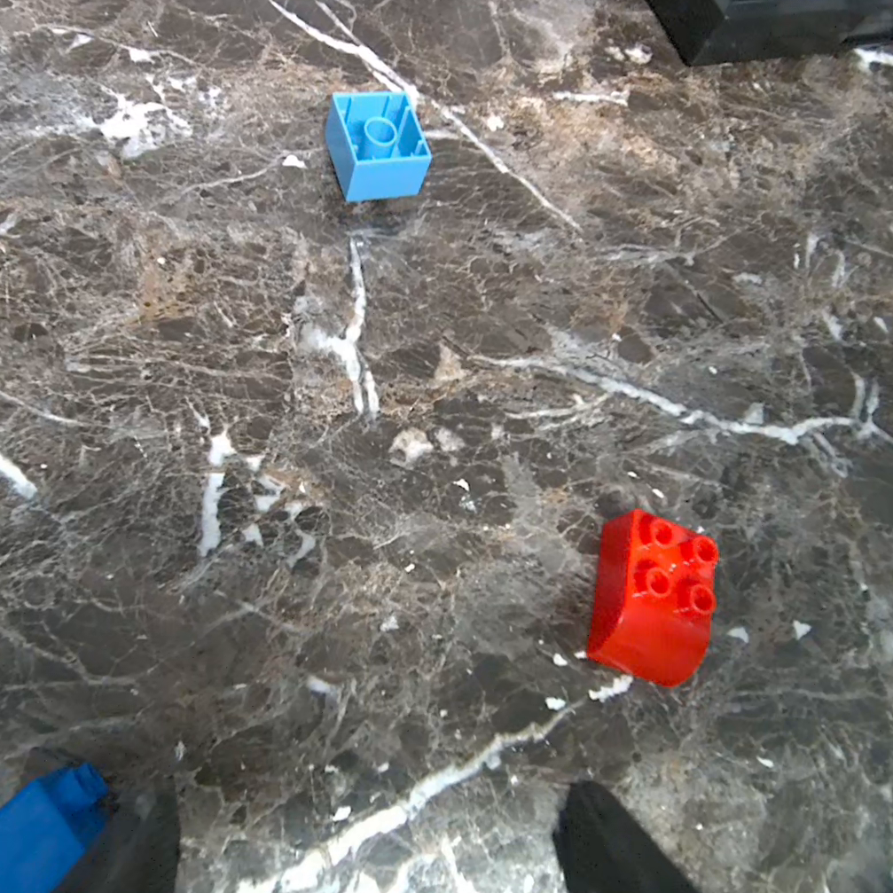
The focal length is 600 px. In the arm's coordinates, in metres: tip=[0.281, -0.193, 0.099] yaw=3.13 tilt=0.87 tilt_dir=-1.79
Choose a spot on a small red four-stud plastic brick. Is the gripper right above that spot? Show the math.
Small red four-stud plastic brick: pixel (651, 632)
Spot straight below the gripper: (293, 771)
Gap right in the image ≈ 0.113 m
Gap up in the image ≈ 0.036 m
Image right, in the arm's axes = (cos(yaw), sin(yaw)) = (cos(3.13), sin(3.13)) = (-1.000, 0.012)
Image up, in the arm's axes = (-sin(yaw), cos(yaw)) = (-0.012, -1.000)
Move = gap right × image right + gap up × image up = 0.113 × (-1.000, 0.012) + 0.036 × (-0.012, -1.000) = (-0.113, -0.035) m
Target = tip + move = (0.281, -0.193) + (-0.113, -0.035) = (0.168, -0.228) m
Length of the move = √((-0.113)² + (-0.035)²) = 0.118 m
Lined up (within 0.02 m)? 0.118 ≥ 0.02, so no
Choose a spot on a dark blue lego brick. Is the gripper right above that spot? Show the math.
Dark blue lego brick: pixel (35, 835)
Spot straight below the gripper: (293, 771)
Gap right in the image ≈ -0.059 m
Gap up in the image ≈ -0.009 m
Image right, in the arm's axes = (cos(yaw), sin(yaw)) = (cos(3.13), sin(3.13)) = (-1.000, 0.012)
Image up, in the arm's axes = (-sin(yaw), cos(yaw)) = (-0.012, -1.000)
Move = gap right × image right + gap up × image up = -0.059 × (-1.000, 0.012) + (-0.009) × (-0.012, -1.000) = (0.059, 0.008) m
Target = tip + move = (0.281, -0.193) + (0.059, 0.008) = (0.340, -0.185) m
Length of the move = √(0.059² + 0.008²) = 0.060 m
Lined up (within 0.02 m)? 0.060 ≥ 0.02, so no
